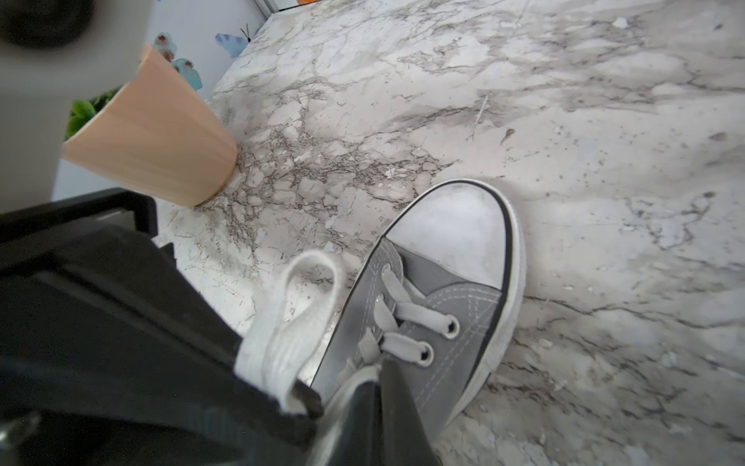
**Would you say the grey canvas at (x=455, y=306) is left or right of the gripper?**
Right!

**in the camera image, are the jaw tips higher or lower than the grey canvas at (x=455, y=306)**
Lower.

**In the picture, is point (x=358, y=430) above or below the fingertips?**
Below.

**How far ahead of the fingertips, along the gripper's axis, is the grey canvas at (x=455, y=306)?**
Approx. 30 mm.

